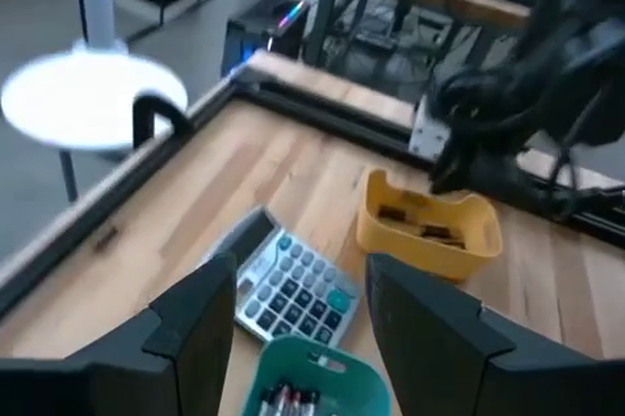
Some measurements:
[request] From the camera's perspective on the wrist, up or down to point at the grey calculator near [296, 291]?
[reply] down
